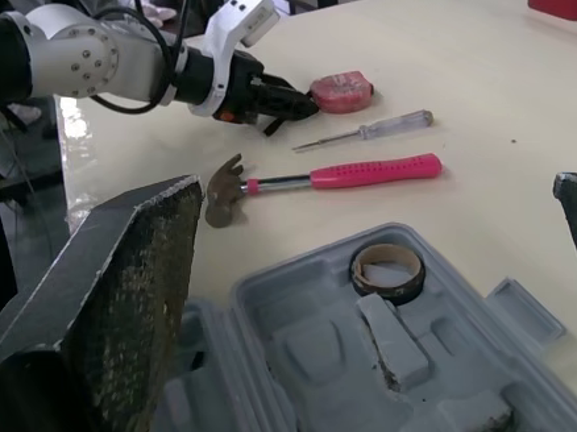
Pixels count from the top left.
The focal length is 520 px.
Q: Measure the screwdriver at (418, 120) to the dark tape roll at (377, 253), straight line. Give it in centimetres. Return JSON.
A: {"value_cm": 17.8}
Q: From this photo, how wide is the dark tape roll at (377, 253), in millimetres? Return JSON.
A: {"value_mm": 43}
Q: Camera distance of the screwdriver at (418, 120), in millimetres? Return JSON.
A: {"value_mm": 459}
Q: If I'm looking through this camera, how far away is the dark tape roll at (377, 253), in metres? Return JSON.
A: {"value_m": 0.315}
